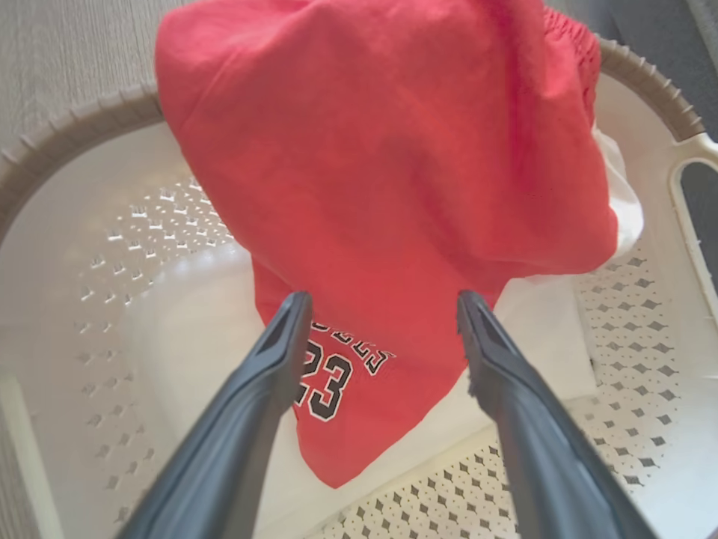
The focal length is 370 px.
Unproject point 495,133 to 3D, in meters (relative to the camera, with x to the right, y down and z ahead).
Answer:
(0.050, -0.051, 0.130)

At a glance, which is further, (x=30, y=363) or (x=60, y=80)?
(x=60, y=80)

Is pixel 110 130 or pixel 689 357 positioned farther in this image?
pixel 689 357

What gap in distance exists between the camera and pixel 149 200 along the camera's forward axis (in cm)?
15.0

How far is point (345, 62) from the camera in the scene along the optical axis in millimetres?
115

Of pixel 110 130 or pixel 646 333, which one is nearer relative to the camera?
pixel 110 130

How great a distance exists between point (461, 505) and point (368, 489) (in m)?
0.057

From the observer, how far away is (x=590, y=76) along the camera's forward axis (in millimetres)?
128

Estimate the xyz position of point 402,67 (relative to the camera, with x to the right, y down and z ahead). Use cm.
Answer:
(1.4, -6.6, 11.6)

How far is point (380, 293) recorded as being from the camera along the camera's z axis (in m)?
0.156

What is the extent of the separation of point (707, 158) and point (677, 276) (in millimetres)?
60

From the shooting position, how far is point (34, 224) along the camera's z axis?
0.123 m

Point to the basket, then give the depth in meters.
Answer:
[9, 195], 0.112 meters

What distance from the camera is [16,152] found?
0.107 meters

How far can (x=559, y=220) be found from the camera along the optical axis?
134 mm

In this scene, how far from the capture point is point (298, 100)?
120 mm

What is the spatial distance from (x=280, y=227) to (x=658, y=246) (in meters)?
0.184

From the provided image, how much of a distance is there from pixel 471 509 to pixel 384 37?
0.801ft
